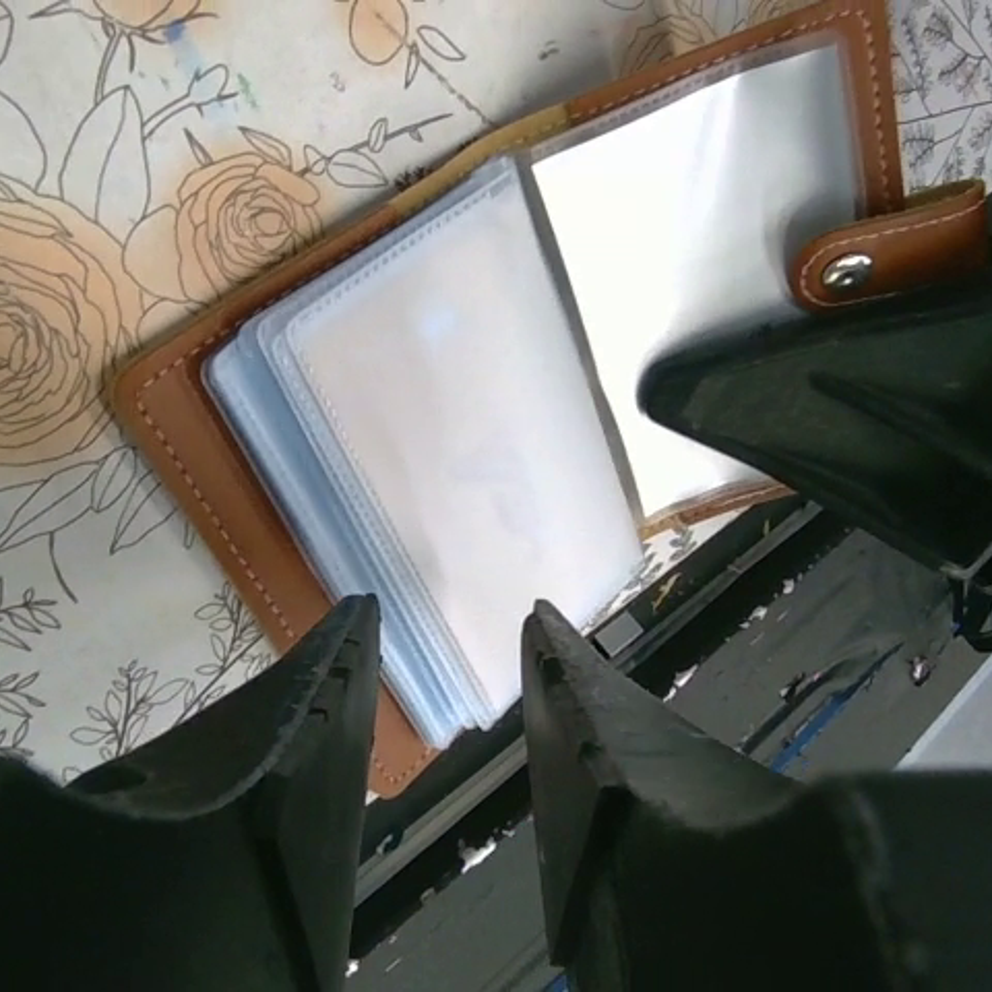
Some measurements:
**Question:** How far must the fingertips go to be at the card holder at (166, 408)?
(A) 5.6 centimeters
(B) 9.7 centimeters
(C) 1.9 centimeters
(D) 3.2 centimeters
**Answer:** (A) 5.6 centimeters

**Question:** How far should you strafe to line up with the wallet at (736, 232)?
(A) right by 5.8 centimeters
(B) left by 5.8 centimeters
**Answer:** (A) right by 5.8 centimeters

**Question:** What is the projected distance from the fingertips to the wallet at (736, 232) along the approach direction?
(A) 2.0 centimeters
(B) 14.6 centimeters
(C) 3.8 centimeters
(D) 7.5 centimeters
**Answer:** (D) 7.5 centimeters

